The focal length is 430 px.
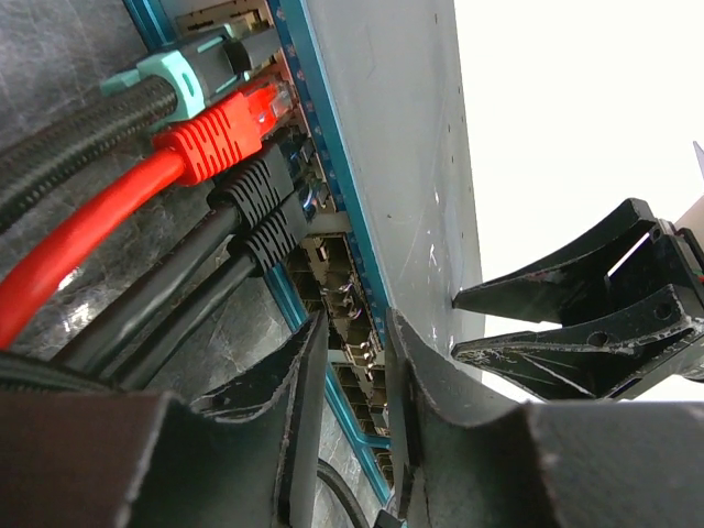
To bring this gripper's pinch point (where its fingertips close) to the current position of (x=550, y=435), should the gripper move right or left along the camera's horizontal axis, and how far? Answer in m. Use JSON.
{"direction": "right", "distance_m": 0.016}

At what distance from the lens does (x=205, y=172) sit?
8.5 cm

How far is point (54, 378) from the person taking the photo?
60mm

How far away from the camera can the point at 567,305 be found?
0.284m

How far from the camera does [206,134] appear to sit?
0.274ft

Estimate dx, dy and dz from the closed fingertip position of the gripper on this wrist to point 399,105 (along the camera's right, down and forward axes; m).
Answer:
(0.019, -0.084, 0.025)

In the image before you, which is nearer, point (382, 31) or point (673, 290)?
point (382, 31)

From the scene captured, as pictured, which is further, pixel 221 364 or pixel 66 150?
pixel 221 364

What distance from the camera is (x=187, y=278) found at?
8.5 cm

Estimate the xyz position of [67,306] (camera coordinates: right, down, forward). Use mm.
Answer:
(-58, 8, 85)

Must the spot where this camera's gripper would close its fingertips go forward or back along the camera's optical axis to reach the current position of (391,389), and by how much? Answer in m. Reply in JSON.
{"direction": "back", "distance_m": 0.031}

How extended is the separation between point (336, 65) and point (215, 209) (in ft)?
0.159

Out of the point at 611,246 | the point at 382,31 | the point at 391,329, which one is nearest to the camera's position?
the point at 391,329

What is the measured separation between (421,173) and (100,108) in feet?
0.535

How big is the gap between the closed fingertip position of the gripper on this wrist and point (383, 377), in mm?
45

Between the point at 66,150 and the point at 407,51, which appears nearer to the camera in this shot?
the point at 66,150

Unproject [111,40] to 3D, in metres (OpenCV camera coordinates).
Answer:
(-0.056, -0.051, 0.097)

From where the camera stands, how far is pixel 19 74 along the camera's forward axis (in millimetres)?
78

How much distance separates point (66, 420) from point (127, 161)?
0.082 m

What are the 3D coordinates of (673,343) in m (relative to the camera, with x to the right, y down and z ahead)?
(0.145, 0.036, 0.196)

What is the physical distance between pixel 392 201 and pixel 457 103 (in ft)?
0.731

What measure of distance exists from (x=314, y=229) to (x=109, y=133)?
7.3 cm

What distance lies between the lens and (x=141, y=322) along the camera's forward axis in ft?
0.247

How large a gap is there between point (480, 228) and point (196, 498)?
49.1 centimetres

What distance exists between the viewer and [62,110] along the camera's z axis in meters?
0.085

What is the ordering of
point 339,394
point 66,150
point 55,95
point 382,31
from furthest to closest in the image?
point 339,394 → point 382,31 → point 55,95 → point 66,150

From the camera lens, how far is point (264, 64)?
10.1cm
